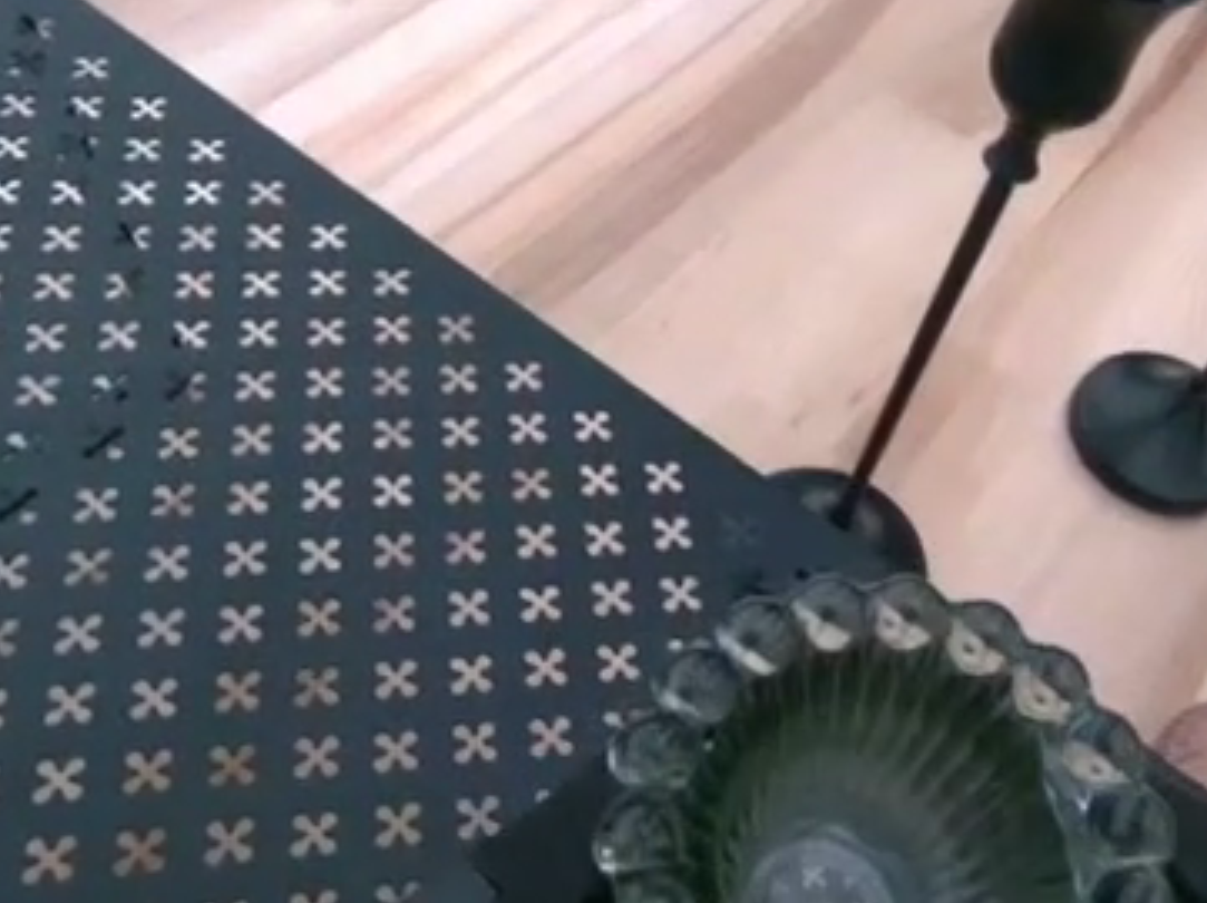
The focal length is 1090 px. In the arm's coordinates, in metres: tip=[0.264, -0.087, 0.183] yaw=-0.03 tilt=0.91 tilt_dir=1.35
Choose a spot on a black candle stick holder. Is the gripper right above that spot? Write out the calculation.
Black candle stick holder: pixel (1101, 28)
Going straight down, the gripper lands at: (857, 782)
Error right in the picture ≈ 0.040 m
Error up in the picture ≈ 0.121 m
Picture right, in the arm's axes = (cos(yaw), sin(yaw)) = (cos(-0.03), sin(-0.03)) = (1.000, -0.030)
Picture up, in the arm's axes = (-sin(yaw), cos(yaw)) = (0.030, 1.000)
Move = error right * picture right + error up * picture up = 0.040 * (1.000, -0.030) + 0.121 * (0.030, 1.000) = (0.044, 0.120) m
New position = tip + move = (0.264, -0.087) + (0.044, 0.120) = (0.308, 0.033) m
Distance to move = sqrt(0.044^2 + 0.120^2) = 0.128 m
Lined up (within 0.02 m)? 0.128 >= 0.02, so no
